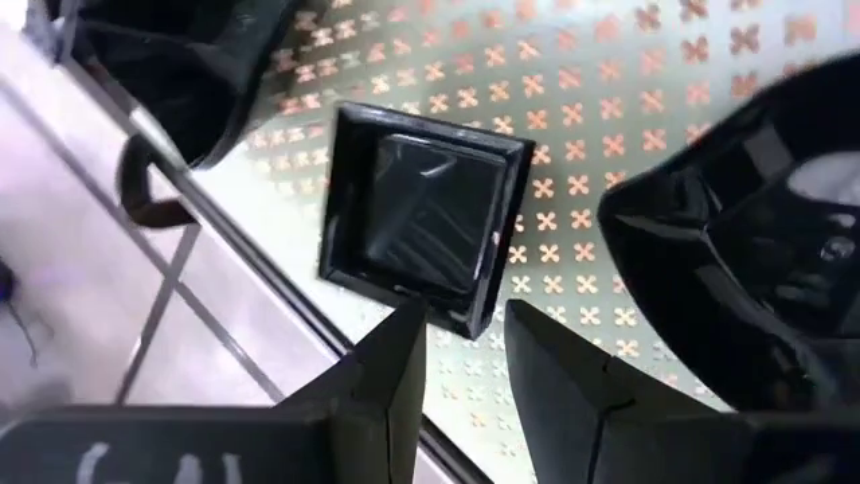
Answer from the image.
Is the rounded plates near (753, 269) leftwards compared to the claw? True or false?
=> false
